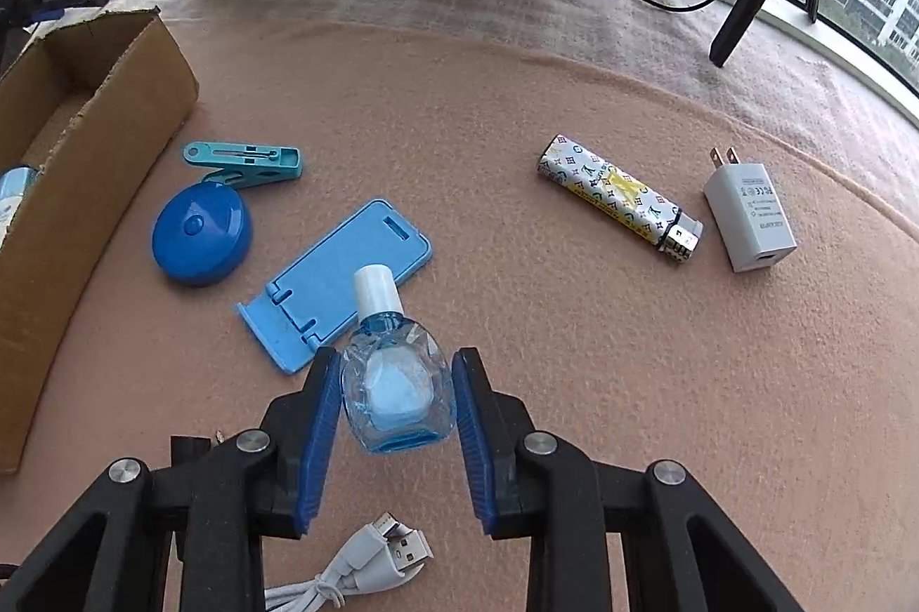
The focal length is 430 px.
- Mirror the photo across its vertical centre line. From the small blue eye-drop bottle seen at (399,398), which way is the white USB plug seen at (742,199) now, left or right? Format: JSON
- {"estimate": "left"}
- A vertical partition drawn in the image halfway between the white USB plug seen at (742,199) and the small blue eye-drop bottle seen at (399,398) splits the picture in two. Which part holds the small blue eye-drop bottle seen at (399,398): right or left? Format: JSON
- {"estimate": "left"}
